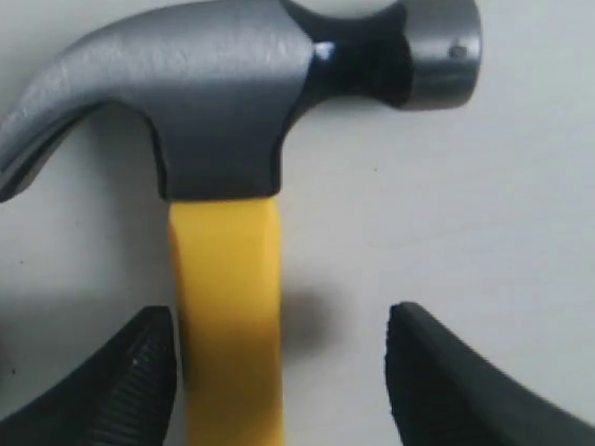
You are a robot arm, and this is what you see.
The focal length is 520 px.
**Question:** Which way is the hammer @ [221, 74] from the hand, and how far along each of the hand's axes? In centimetres, please. Reply in plain English.
**Answer:** Go 1.2 centimetres to the left, 6.1 centimetres up and 0.2 centimetres forward.

**Question:** to reach the yellow handle @ [224, 242] the gripper should move how much each direction in its frame
In centimetres, please. Reply in plain English.
**Answer:** 1.3 centimetres to the left, 2.5 centimetres up and 0.2 centimetres forward.

